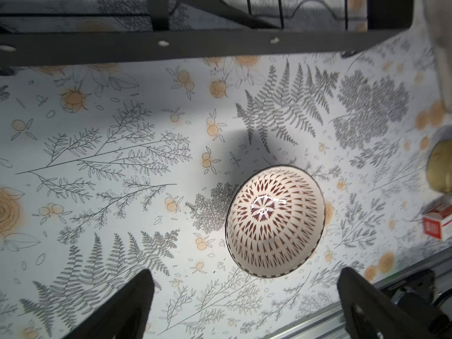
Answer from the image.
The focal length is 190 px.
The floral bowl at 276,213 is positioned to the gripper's right.
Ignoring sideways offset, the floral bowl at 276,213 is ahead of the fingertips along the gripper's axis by 13 centimeters.
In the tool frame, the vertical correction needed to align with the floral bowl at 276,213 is 7 centimeters down.
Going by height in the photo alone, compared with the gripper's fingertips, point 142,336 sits lower.
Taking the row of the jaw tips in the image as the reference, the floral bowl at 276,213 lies above it.
